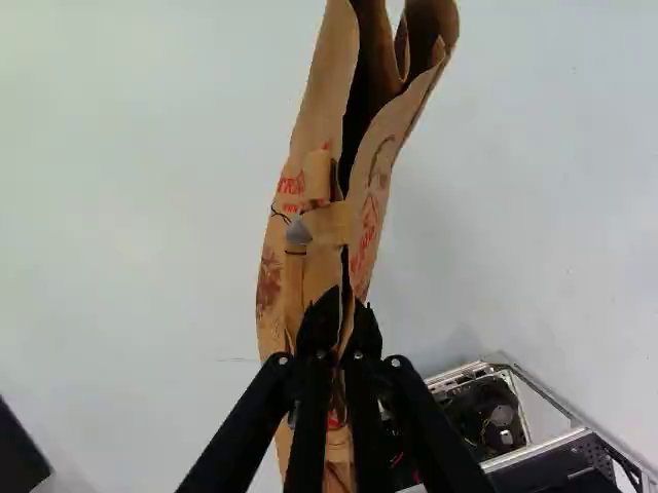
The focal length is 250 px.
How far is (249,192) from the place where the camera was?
63.0 centimetres

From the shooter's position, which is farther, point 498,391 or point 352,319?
point 498,391

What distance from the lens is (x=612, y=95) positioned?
597mm

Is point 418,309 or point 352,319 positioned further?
point 418,309

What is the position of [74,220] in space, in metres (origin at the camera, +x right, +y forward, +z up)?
(-0.704, 0.642, 0.096)

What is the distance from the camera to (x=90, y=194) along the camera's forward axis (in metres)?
0.635

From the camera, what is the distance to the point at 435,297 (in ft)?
2.131

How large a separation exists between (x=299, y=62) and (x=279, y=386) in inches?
28.54

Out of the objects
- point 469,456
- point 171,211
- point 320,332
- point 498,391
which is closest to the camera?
point 469,456

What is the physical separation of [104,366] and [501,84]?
129.5 cm

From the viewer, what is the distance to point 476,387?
564mm

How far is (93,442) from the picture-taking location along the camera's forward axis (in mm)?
707

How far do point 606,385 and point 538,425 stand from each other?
226mm

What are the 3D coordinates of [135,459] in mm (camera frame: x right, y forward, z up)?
(-605, 709, -607)

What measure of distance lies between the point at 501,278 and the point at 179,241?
0.849 metres

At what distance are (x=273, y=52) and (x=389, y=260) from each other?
586 mm

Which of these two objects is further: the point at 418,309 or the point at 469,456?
the point at 418,309

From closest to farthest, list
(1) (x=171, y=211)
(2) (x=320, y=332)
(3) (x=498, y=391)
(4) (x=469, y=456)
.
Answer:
1. (4) (x=469, y=456)
2. (2) (x=320, y=332)
3. (3) (x=498, y=391)
4. (1) (x=171, y=211)

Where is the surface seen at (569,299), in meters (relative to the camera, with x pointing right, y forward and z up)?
(0.614, 0.647, -0.115)

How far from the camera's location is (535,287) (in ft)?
2.115

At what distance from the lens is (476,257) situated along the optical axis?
63.9 cm

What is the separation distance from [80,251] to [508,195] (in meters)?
1.136

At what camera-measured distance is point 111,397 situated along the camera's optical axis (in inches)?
27.20
